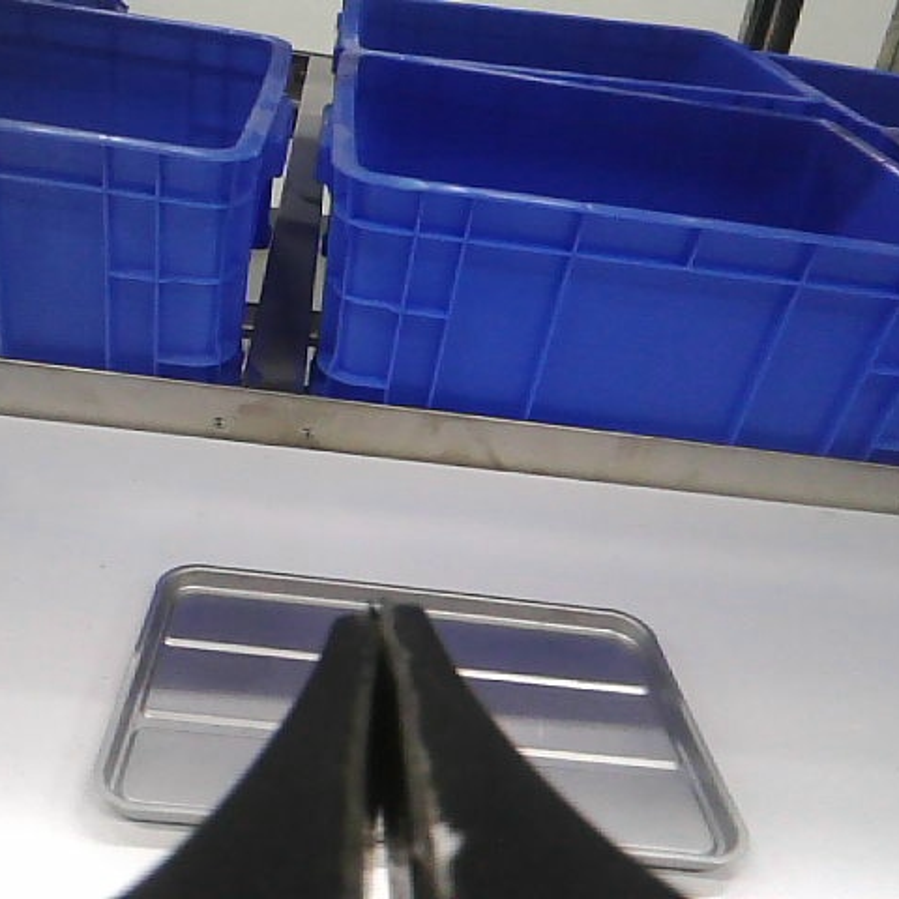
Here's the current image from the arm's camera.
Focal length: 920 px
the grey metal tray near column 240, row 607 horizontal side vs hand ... left
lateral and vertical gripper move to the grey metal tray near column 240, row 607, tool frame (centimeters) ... 6 to the left, 16 down
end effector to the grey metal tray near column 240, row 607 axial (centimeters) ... 28
